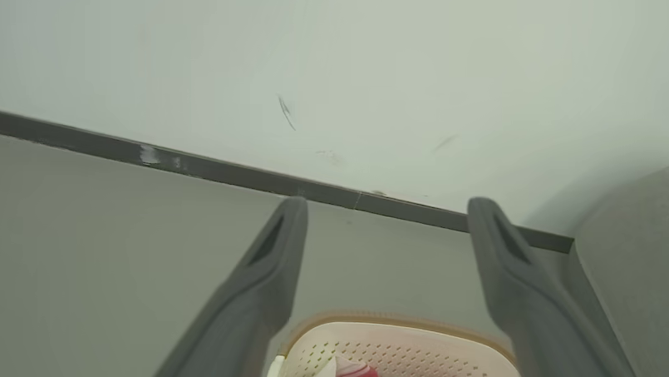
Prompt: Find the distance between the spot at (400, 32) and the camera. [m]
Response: Estimated at 0.522m.

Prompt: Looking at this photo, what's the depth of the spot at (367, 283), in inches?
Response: 25.5in, roughly.

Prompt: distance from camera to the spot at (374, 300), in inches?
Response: It's 24.8in away.

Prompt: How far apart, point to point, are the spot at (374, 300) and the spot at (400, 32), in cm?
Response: It comes to 39.2cm.

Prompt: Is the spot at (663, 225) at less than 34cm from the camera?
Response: no

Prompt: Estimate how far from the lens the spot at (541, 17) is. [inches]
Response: 19.1in.

